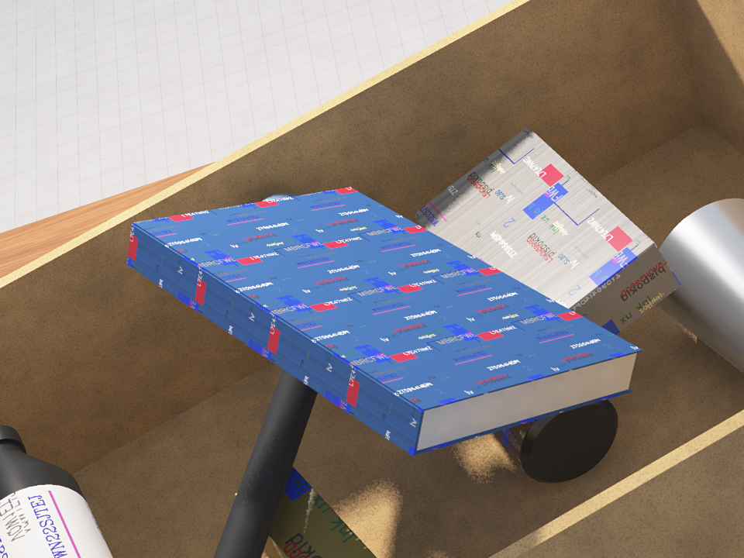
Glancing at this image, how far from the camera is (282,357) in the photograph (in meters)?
1.037

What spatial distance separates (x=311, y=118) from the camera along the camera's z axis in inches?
49.36

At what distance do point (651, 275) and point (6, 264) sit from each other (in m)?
0.592

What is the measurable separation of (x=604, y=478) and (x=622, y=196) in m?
0.250

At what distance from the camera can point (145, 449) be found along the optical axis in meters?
1.330

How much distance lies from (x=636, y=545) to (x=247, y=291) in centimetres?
24.7

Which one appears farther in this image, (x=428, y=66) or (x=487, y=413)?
(x=428, y=66)

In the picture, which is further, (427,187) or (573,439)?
(427,187)

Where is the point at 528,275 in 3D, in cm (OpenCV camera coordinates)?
(9.3, -0.2, 116.6)

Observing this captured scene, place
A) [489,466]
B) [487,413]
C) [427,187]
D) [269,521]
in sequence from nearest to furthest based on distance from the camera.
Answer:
[487,413], [269,521], [489,466], [427,187]

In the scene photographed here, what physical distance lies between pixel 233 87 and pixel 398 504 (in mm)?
2001

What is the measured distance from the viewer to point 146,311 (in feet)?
4.212

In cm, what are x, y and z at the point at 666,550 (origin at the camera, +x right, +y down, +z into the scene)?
(15.0, 13.8, 100.1)

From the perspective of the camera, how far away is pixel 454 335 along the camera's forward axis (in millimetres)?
1050

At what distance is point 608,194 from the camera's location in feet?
4.495

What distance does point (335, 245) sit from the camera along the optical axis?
44.83 inches

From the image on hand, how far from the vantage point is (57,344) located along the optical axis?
1.269 meters
